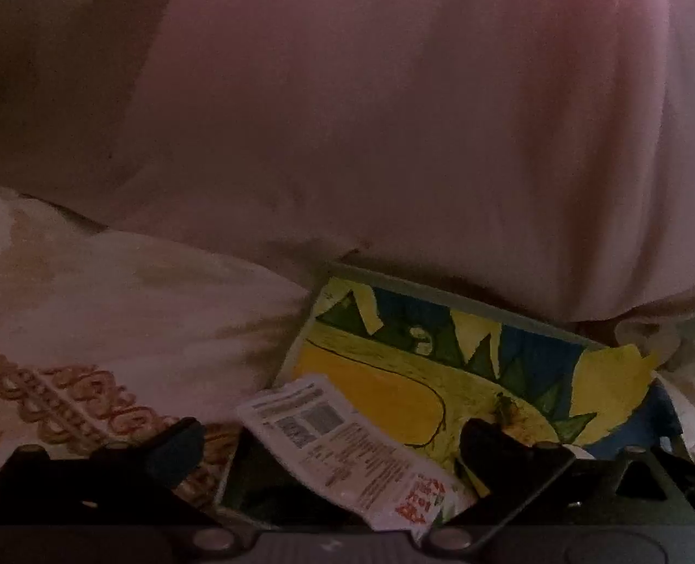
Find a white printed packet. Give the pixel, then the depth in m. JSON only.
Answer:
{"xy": [355, 464], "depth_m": 0.204}

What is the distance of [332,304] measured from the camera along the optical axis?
1.208 ft

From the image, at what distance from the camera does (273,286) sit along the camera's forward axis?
0.346 m

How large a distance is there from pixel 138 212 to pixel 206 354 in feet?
0.828

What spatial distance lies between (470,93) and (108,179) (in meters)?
0.486

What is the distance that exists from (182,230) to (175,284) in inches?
4.45

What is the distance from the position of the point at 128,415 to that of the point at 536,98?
0.496 meters

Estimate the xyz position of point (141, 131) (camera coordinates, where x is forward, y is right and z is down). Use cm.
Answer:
(46.3, -27.0, -20.8)

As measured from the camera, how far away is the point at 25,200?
318 millimetres

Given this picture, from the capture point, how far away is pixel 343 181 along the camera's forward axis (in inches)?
19.01

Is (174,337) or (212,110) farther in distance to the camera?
(212,110)

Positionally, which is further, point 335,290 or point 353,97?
point 353,97

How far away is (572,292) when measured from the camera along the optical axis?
1.420 feet

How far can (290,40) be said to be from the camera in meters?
0.411

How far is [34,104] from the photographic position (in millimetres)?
460

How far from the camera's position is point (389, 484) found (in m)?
0.194

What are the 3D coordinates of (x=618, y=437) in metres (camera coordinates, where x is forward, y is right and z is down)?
(0.290, 0.253, 0.135)
